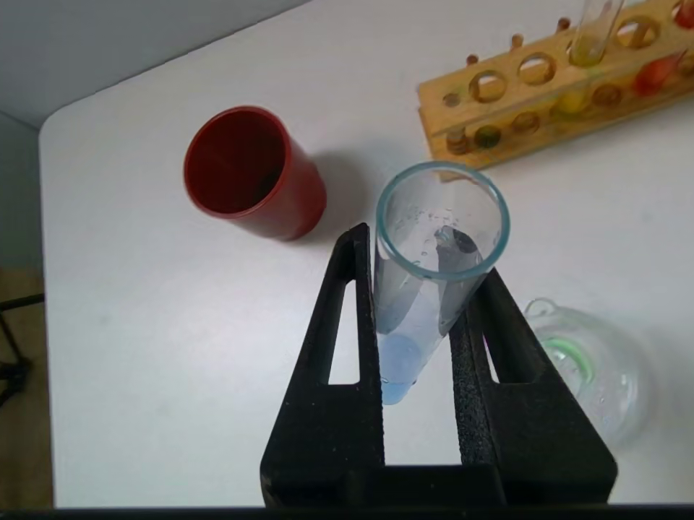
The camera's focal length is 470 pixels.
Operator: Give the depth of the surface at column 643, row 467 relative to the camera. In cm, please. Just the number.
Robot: 29
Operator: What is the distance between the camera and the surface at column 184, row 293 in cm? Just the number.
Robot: 42
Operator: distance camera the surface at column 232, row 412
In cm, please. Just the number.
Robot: 38
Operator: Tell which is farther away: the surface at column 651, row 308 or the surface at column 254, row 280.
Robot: surface at column 254, row 280
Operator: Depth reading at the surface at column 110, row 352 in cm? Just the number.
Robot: 43
